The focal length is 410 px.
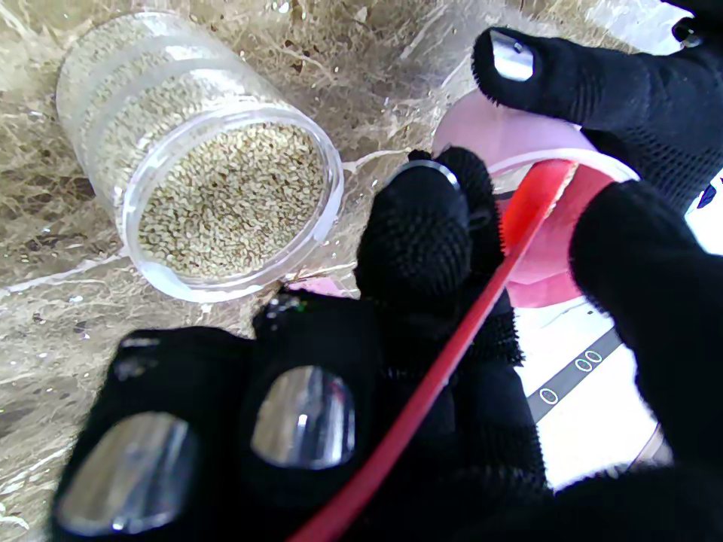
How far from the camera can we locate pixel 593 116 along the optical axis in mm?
139

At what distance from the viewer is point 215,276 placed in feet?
0.567

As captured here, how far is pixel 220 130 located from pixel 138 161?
0.027m

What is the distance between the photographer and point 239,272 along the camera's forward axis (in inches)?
7.12

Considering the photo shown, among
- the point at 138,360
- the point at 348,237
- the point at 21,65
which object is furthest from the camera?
the point at 348,237

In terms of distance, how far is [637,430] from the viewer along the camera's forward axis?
642mm

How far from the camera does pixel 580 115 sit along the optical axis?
137 millimetres

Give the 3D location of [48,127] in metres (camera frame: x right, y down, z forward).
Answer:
(-0.129, -0.060, 0.181)

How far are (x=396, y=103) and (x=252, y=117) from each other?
177 mm

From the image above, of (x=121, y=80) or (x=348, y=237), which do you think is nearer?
(x=121, y=80)

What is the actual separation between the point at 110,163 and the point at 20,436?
10.24 inches

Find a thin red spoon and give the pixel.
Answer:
(456, 339)

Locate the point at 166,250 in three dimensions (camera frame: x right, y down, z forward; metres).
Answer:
(-0.068, -0.007, 0.151)

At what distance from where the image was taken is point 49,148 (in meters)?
0.186

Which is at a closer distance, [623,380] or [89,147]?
[89,147]

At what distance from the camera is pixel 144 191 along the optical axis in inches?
5.27

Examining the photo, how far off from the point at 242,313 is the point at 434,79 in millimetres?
235

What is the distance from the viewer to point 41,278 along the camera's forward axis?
22.5 centimetres

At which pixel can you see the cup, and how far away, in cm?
(530, 150), 13.3 cm
